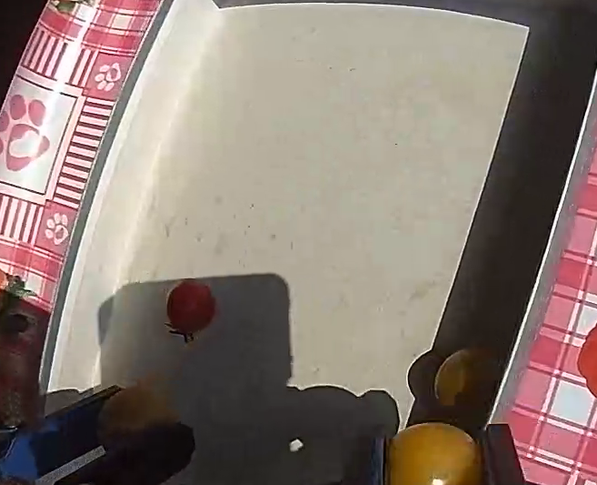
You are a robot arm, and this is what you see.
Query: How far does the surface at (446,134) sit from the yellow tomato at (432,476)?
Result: 13.2 cm.
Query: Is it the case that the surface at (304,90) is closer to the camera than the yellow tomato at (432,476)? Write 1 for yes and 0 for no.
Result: 0
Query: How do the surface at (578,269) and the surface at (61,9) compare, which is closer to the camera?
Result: The surface at (578,269).
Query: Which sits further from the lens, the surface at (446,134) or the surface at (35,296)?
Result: The surface at (35,296).
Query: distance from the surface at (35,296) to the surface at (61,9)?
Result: 17.7 cm.
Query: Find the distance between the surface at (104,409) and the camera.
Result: 18.9 cm.
